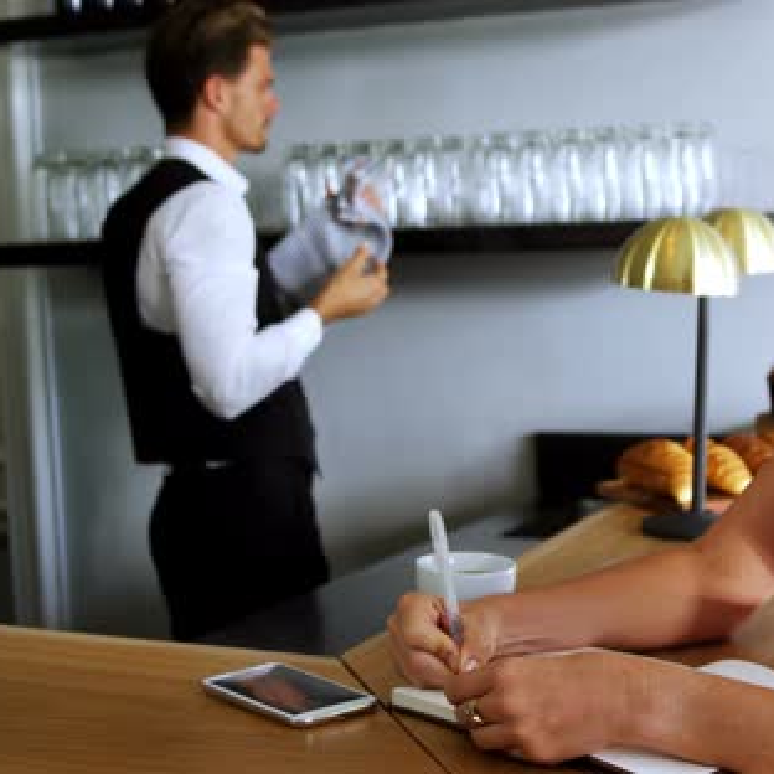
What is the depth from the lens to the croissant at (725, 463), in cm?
228.1
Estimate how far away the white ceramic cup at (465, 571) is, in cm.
141.3
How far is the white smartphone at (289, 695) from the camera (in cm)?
123.5
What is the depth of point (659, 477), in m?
2.271
